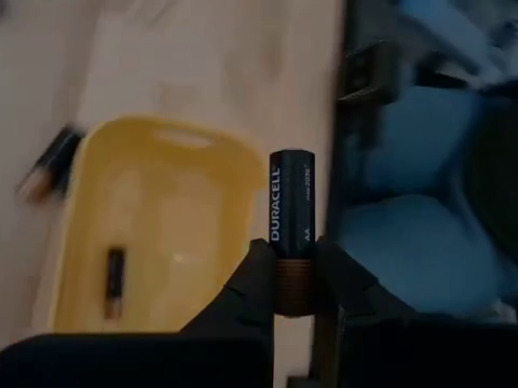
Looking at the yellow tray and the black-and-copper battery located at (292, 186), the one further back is the yellow tray.
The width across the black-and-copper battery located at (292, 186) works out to 1.3 centimeters.
